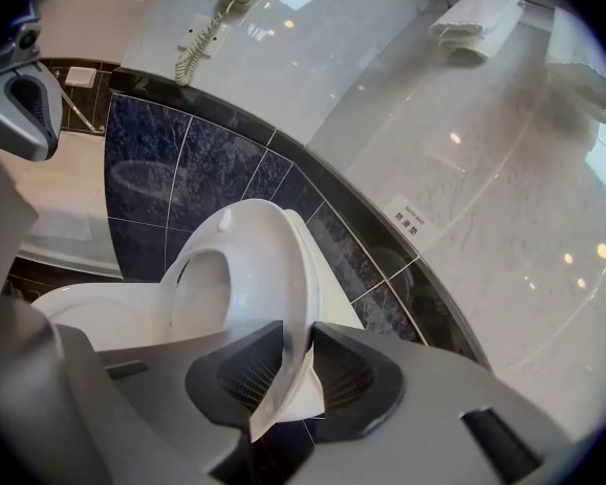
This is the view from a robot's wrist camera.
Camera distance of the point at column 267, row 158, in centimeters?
46.6
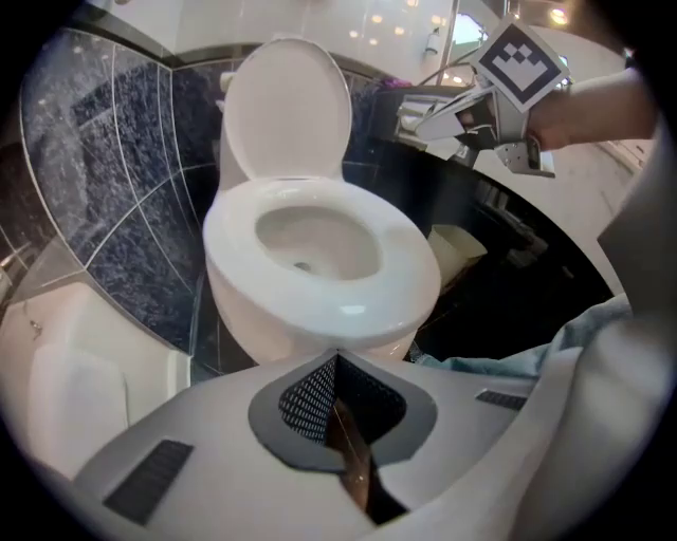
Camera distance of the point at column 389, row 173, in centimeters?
80.9
